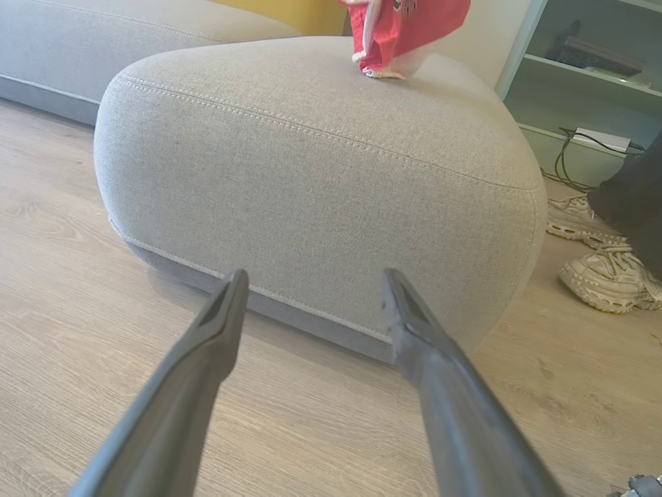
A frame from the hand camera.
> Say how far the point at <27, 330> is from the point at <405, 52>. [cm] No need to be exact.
64
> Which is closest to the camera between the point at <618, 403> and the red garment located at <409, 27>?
red garment located at <409, 27>
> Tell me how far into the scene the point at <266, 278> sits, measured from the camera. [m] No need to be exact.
0.44
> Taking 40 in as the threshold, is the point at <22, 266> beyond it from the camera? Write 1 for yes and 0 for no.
0
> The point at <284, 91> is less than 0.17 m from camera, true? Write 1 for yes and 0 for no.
0
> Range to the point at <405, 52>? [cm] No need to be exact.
40
